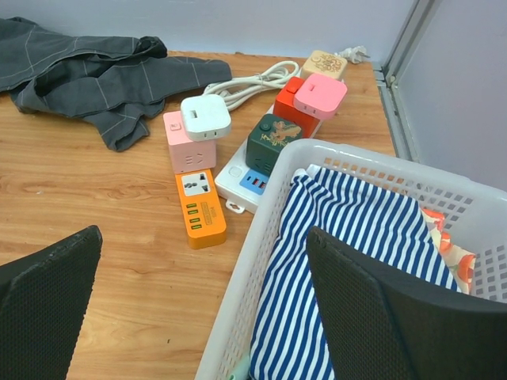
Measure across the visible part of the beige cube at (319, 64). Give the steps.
Real span ≈ 6.4 cm
Opposite edges: (304, 64), (346, 66)
Apparent span = sqrt((346 - 304)^2 + (66 - 64)^2) = 42 px
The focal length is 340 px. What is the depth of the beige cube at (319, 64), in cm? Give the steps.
Distance from the camera = focal length * real span / apparent span = 340 * 6.4 / 42 = 51.8 cm
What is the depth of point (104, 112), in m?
0.541
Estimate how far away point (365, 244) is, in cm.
38.1
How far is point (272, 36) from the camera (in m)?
0.653
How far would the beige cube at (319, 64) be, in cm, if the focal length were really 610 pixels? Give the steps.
Distance from the camera = focal length * real span / apparent span = 610 * 6.4 / 42 = 93.0 cm
